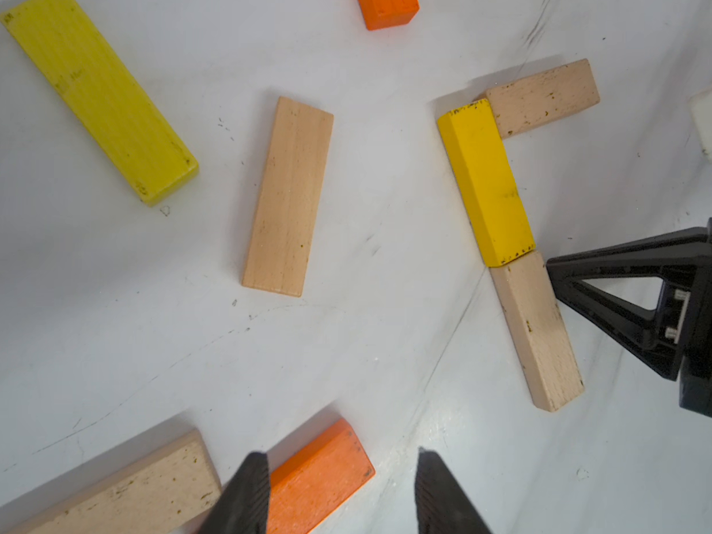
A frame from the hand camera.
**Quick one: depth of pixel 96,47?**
It's about 15.9 cm away.

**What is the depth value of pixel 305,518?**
It's 18.5 cm away.

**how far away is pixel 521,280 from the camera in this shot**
Looks like 23.4 cm.

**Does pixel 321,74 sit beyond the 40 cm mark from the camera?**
No

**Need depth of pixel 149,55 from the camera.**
About 17.9 cm from the camera.

